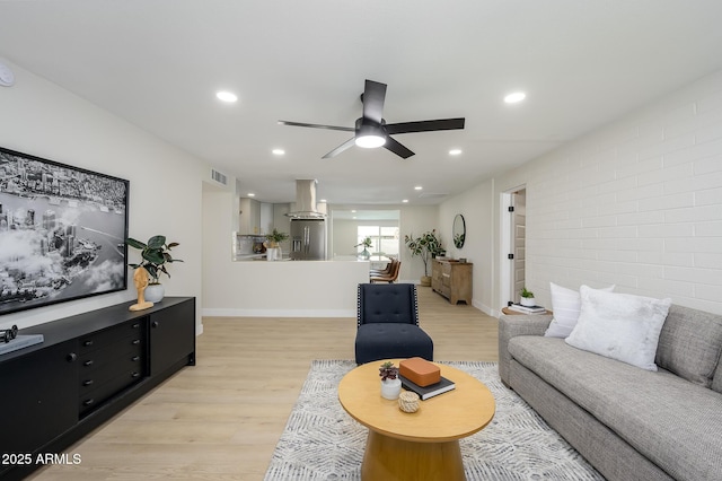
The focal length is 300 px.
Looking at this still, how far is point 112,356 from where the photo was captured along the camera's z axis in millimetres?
2219

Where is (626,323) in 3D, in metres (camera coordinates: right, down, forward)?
(1.81, 0.56, 2.02)

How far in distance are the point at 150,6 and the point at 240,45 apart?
1.42ft

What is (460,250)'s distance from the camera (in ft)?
22.8

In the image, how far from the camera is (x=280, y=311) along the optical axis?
5164 millimetres

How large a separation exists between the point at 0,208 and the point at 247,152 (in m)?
2.33

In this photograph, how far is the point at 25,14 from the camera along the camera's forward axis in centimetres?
152

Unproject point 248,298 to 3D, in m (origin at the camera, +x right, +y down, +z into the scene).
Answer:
(-1.96, 1.01, 5.18)

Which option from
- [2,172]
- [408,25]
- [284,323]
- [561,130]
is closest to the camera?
[408,25]

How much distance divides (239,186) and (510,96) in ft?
18.0

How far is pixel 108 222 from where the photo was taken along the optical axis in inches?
102

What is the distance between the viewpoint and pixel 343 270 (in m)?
5.21

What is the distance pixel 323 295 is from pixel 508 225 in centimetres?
331

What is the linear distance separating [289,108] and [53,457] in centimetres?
282

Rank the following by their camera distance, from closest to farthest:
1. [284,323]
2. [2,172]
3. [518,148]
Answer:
1. [2,172]
2. [518,148]
3. [284,323]

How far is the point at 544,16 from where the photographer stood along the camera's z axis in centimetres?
149

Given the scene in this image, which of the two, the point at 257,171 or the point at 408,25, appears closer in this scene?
the point at 408,25

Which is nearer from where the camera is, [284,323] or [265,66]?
[265,66]

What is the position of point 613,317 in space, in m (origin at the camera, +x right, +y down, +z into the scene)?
(1.77, 0.54, 2.08)

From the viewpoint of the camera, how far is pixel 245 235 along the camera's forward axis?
7.38 metres

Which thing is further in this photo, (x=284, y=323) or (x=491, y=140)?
(x=284, y=323)

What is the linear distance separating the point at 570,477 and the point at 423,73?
2.60 metres

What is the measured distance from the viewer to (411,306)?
11.3 feet
